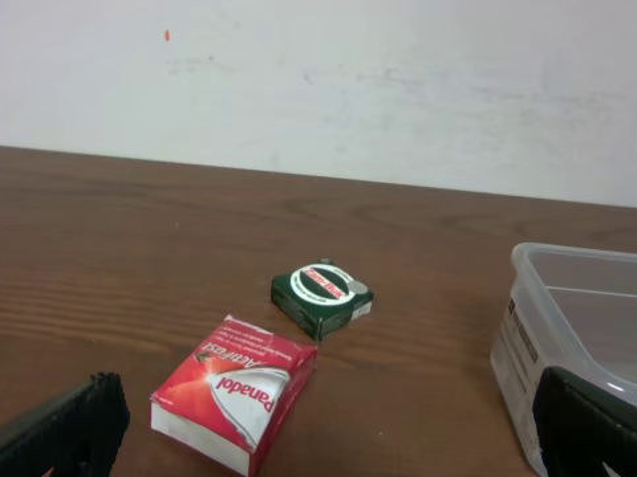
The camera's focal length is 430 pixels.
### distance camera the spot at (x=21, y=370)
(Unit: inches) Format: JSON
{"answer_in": 11.6}

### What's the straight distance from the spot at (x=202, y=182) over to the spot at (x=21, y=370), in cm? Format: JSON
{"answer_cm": 32.9}

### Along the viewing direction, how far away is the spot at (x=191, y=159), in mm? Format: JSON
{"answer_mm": 616}

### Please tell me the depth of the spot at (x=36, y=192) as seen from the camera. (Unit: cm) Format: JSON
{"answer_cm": 51.1}

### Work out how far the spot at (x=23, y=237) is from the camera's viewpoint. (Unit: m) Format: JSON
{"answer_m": 0.429}

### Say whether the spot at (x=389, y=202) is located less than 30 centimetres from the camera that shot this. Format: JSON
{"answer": false}

